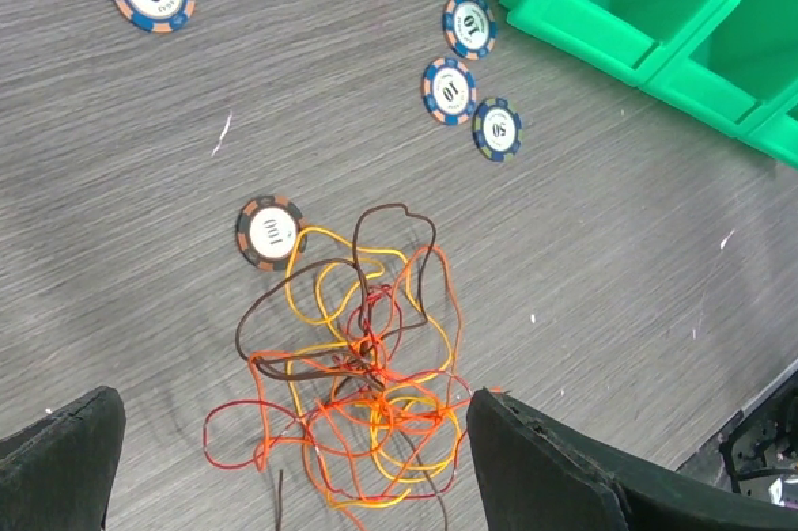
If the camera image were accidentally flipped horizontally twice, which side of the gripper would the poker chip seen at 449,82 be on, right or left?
right
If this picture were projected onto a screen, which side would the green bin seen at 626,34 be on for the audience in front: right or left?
right
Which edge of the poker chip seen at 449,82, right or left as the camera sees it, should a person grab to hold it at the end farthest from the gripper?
right
